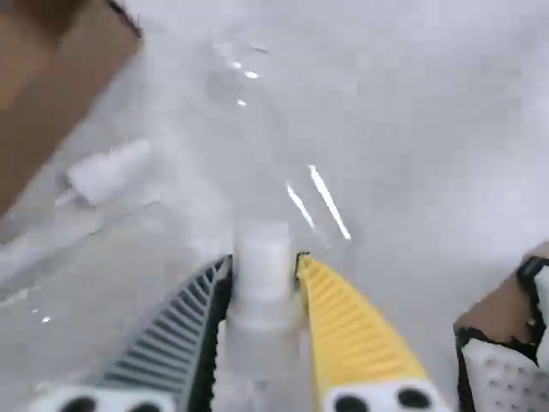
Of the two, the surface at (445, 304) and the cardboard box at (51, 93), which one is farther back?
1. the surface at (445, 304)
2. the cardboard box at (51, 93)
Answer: 1
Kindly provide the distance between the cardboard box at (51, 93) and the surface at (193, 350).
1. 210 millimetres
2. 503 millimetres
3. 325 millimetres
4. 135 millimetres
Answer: 4
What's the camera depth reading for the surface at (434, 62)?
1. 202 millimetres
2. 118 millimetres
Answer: 1
